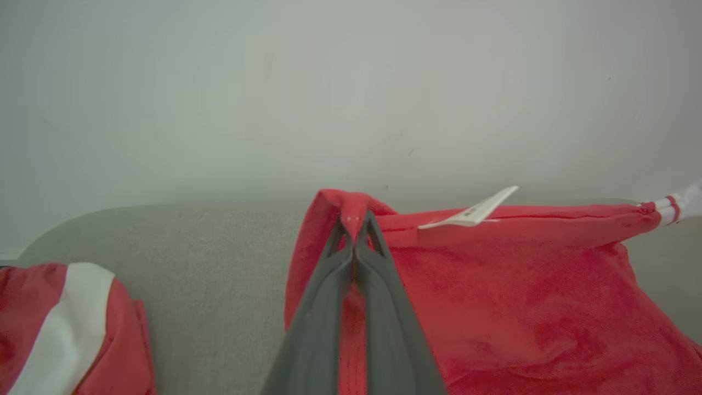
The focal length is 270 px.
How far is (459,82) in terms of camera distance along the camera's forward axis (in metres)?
0.444

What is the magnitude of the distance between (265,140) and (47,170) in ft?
1.115

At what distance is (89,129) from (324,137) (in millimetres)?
345

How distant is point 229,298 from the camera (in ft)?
0.764

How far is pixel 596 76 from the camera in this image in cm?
48.9

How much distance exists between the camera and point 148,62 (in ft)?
1.118

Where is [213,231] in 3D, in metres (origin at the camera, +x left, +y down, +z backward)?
(0.152, 0.047, -0.297)

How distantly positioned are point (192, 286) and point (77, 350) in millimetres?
98

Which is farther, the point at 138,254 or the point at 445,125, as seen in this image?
the point at 445,125

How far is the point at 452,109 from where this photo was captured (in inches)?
18.66

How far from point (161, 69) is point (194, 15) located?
0.086 meters

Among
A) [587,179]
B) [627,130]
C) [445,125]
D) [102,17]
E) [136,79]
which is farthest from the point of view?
[587,179]

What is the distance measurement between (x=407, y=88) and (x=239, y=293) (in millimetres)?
375

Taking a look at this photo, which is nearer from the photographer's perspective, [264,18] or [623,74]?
[264,18]

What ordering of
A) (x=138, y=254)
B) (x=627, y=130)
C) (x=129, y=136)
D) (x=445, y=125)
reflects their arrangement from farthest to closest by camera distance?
1. (x=627, y=130)
2. (x=445, y=125)
3. (x=129, y=136)
4. (x=138, y=254)

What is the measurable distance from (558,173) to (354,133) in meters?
0.524

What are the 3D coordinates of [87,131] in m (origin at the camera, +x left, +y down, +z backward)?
(0.381, -0.084, -0.376)

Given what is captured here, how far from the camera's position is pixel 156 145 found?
0.409 m

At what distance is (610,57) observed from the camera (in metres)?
0.470

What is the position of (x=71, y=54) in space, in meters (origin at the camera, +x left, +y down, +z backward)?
(0.348, -0.170, -0.316)

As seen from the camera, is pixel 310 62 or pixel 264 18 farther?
pixel 310 62

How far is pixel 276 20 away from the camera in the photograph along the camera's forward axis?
34.3 cm

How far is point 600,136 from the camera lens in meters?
0.585
